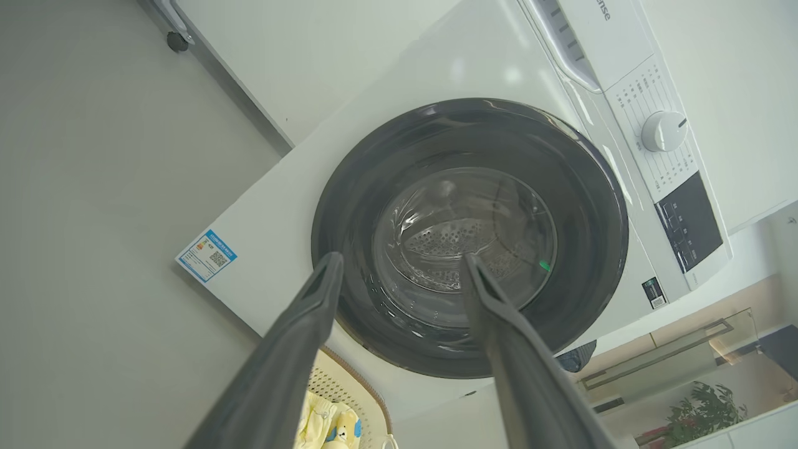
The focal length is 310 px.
required jaw opening for the blue label sticker @ [209, 256] - 2.5 in
foreground pick, the caster @ [176, 42] vs the blue label sticker @ [209, 256] - the blue label sticker
